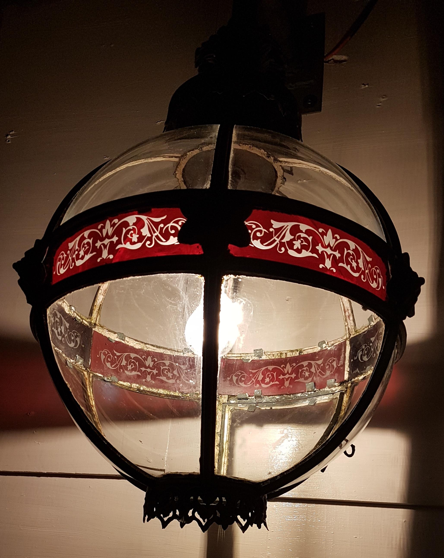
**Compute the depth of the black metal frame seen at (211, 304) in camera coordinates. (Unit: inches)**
32.0in

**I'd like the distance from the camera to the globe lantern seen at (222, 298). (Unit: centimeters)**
90.6cm

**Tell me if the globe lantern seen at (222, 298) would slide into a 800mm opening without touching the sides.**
yes

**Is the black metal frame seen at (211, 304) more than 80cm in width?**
no

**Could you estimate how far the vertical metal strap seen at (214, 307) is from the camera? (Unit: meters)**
0.815m

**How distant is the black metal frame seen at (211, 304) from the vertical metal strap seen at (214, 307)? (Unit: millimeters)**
4mm

